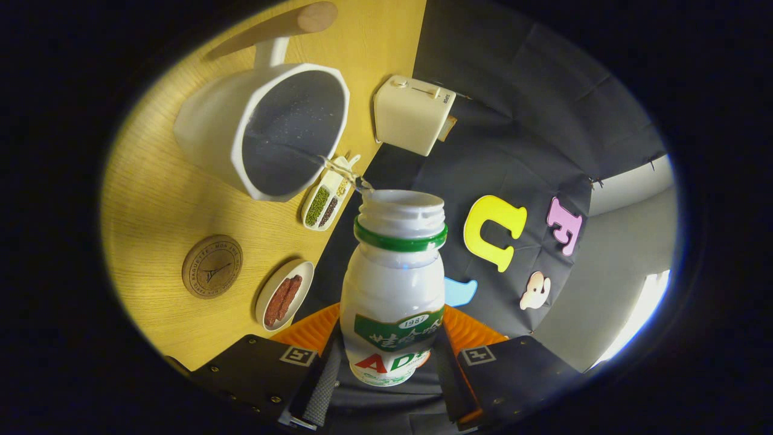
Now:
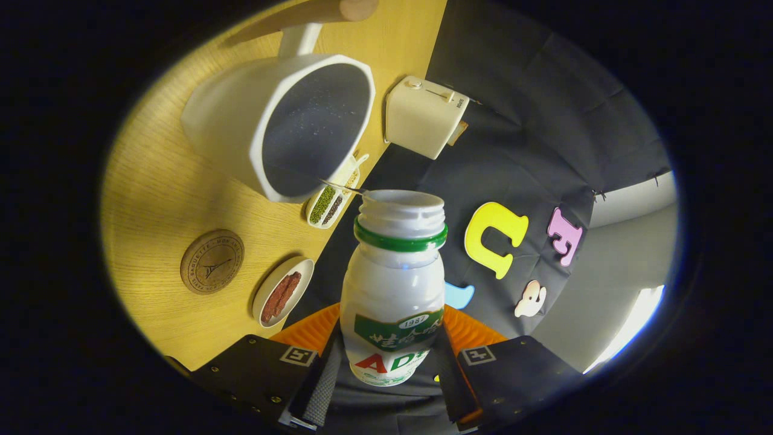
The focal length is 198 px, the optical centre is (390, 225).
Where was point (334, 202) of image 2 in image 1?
[330, 204]
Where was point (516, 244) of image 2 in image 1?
[516, 236]
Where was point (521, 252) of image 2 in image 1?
[522, 244]
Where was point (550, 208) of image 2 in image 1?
[548, 198]
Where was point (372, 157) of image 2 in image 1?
[364, 158]
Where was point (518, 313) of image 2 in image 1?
[524, 305]
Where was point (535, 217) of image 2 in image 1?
[534, 208]
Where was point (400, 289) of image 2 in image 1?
moved
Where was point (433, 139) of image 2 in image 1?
[423, 136]
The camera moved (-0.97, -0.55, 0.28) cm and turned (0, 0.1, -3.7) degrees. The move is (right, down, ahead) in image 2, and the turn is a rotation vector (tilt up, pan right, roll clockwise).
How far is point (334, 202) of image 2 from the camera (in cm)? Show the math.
Same point in image 1: (330, 204)
Lens distortion: small
Without the rotation = (330, 204) rotated by (0, -0.1, 3.7) degrees = (331, 200)
Disparity in x = 331 - 334 = -3 px, too small to triangulate
Estimated depth ≈ 41.5 cm
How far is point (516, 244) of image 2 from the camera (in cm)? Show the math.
Same point in image 1: (516, 236)
Lens distortion: too large to triangulate
Estimated depth ≈ 79.1 cm
